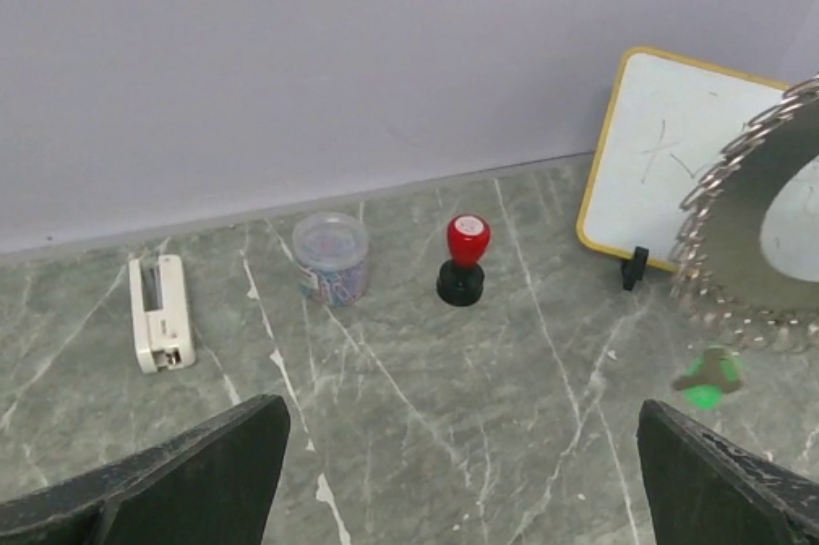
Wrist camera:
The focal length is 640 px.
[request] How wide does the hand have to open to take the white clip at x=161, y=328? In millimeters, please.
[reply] 37
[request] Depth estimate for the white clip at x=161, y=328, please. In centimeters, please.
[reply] 45.8
